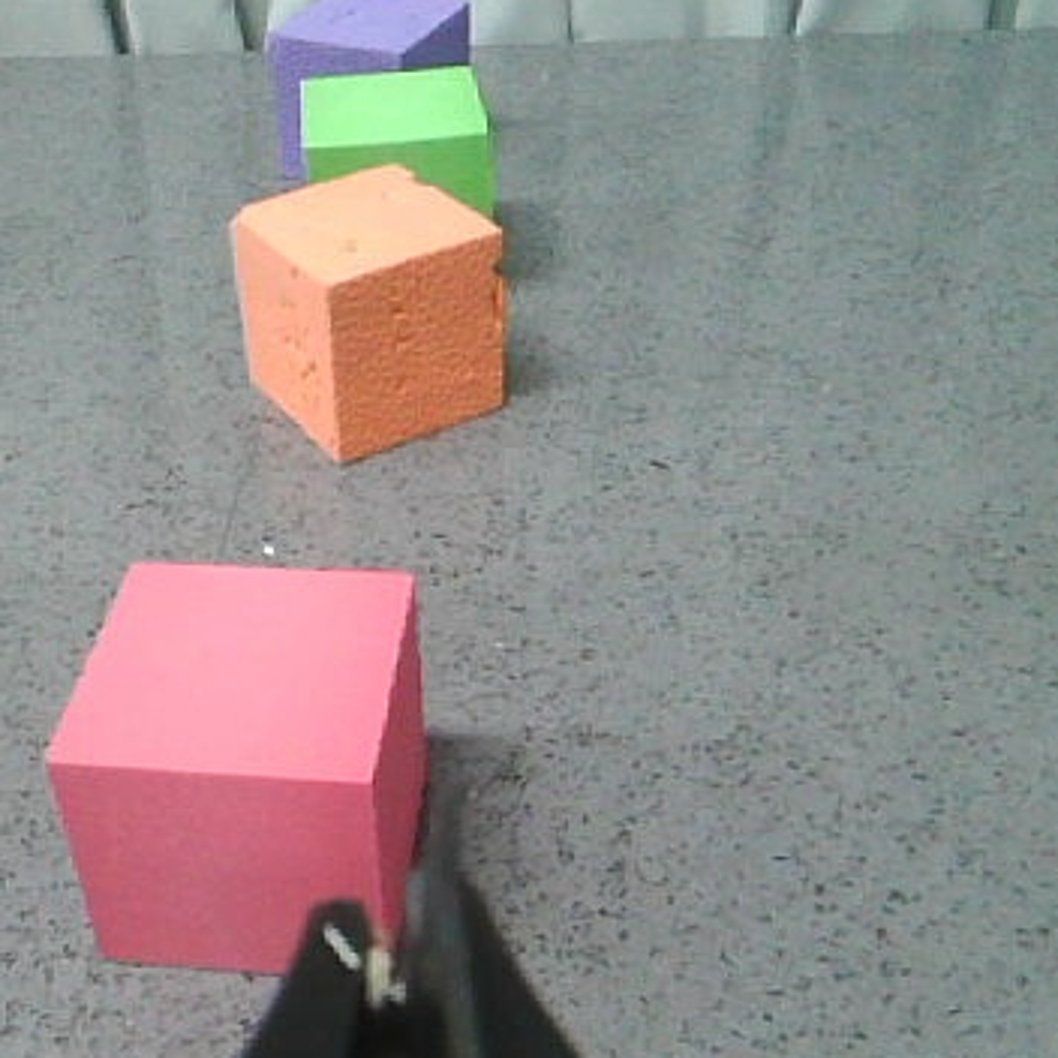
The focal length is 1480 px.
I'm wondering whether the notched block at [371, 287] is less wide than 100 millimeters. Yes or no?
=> Yes.
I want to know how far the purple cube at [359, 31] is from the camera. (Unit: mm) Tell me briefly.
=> Around 570 millimeters.
